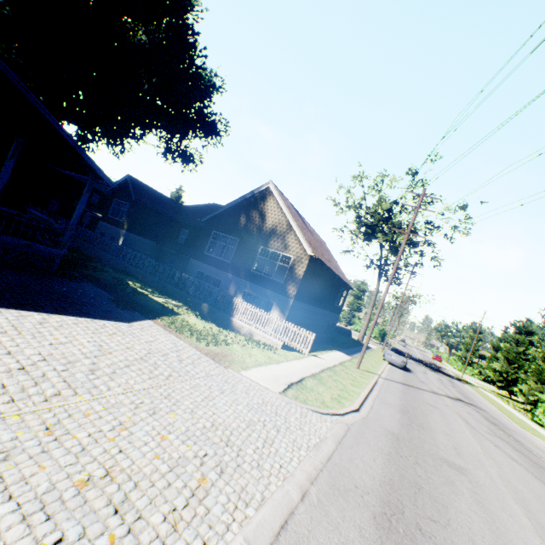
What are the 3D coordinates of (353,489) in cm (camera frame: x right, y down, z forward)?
(151, 403, 506)

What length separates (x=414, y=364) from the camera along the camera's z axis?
34.7 metres

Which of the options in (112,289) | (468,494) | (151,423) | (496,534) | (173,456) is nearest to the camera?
(173,456)

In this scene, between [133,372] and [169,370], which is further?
[169,370]

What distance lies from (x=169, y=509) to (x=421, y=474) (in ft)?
20.7

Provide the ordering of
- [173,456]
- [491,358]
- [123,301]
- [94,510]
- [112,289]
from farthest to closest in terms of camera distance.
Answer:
[491,358] > [112,289] > [123,301] > [173,456] > [94,510]

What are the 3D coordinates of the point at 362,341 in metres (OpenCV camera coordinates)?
(12.61, 9.74, 38.25)

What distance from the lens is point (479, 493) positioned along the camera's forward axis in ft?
22.6

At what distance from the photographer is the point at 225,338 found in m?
12.1

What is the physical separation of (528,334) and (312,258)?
42.1 metres

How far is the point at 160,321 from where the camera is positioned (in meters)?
10.8

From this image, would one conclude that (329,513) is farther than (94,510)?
Yes

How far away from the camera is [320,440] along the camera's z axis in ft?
20.9

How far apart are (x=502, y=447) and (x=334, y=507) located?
12641 millimetres

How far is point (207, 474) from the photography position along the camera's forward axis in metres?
4.01

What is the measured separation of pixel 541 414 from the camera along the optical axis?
23.3 meters

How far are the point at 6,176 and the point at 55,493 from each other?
1084 cm

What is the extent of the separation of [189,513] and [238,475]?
1.07 metres

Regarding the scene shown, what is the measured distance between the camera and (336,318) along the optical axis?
31203 mm

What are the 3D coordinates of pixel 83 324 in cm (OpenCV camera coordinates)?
(-533, 147, 766)

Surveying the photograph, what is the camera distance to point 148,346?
26.2ft

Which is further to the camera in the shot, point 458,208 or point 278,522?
point 458,208

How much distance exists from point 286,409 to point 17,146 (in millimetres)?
12214
